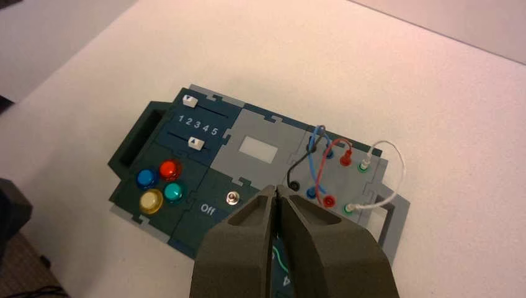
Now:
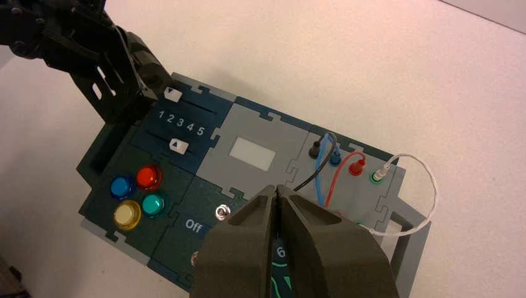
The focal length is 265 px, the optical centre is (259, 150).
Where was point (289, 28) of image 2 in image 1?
[290, 49]
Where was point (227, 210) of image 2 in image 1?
[237, 195]
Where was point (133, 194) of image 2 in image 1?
[156, 183]
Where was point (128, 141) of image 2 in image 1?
[153, 140]
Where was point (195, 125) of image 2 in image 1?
[210, 126]
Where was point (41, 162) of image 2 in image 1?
[71, 164]
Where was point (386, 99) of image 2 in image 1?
[374, 108]
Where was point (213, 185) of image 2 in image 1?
[224, 175]
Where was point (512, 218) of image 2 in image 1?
[487, 208]
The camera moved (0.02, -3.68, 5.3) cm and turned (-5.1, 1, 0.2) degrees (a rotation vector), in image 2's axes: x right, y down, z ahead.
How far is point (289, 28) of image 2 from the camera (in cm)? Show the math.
Same point in image 1: (290, 49)
Lens distortion: small
With the camera's turn undone = (290, 49) rotated by (5.1, -1, -0.2) degrees = (286, 21)
Parallax in y = 21 − 28 = -7 px, too small to triangulate
Estimated depth ≈ 45.2 cm
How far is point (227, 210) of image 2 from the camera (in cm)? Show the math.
Same point in image 1: (237, 195)
Lens distortion: small
With the camera's turn undone = (237, 195) rotated by (5.1, -1, -0.2) degrees = (233, 171)
Parallax in y = 171 − 210 = -39 px
Pixels from centre = 171 − 150 = 21 px
Depth = (focal length × move down − pixels from centre × move ahead) / parallax = (265 × (-3.68) − 21 × 5.3) / (-39) = (-975.2 − 111.3) / (-39) = -1086.5 / (-39) = 27.9 cm
